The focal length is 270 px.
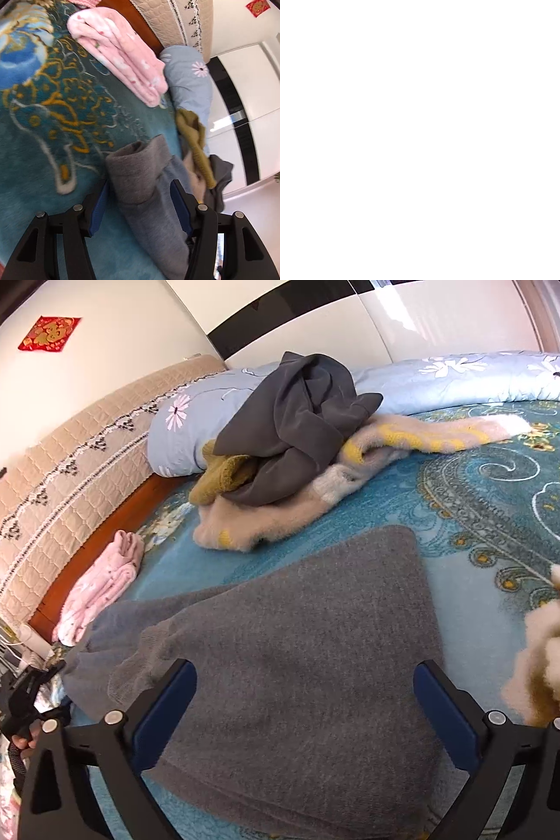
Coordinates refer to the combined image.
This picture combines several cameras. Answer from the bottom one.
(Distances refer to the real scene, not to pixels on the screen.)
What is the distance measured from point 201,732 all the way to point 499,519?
265 mm

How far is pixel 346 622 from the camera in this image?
141mm

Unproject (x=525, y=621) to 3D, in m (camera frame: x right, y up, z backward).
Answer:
(0.134, -0.031, -0.094)

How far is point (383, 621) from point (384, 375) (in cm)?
75.6

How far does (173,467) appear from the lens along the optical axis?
920 mm

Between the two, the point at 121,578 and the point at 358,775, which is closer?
the point at 358,775

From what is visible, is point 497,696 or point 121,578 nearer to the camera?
point 497,696

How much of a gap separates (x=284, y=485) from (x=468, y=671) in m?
0.269

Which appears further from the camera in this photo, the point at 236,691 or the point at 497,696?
the point at 236,691

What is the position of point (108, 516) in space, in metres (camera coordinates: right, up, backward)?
(-0.668, 0.181, -0.866)

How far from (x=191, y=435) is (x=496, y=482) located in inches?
34.19

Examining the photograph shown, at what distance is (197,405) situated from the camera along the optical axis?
0.787 meters

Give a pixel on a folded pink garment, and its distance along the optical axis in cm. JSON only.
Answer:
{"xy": [99, 581], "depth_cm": 50.7}

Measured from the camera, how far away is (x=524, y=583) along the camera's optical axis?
4.31 inches

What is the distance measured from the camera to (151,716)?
0.067 metres

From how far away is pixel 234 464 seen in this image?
345 mm

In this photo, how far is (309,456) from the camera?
0.273 meters

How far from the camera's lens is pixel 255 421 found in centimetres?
35.9

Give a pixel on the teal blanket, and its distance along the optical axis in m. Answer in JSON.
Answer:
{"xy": [470, 521], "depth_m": 0.171}
